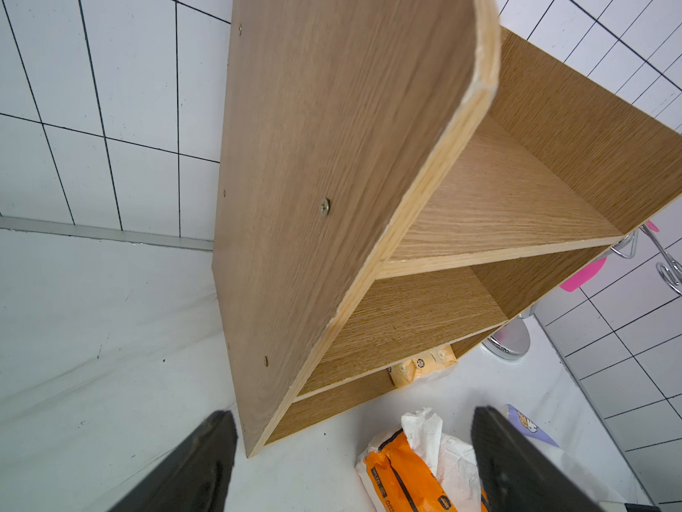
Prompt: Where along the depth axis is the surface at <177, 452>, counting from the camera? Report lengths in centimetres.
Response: 7.3 centimeters

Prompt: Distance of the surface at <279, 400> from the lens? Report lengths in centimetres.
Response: 20.8 centimeters

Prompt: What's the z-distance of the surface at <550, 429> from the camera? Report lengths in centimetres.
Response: 51.3 centimeters

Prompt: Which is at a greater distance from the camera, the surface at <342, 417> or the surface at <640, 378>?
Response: the surface at <640, 378>

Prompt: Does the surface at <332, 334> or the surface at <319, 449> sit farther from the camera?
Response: the surface at <319, 449>

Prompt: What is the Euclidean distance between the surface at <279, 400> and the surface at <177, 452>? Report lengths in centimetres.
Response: 14.4 centimeters

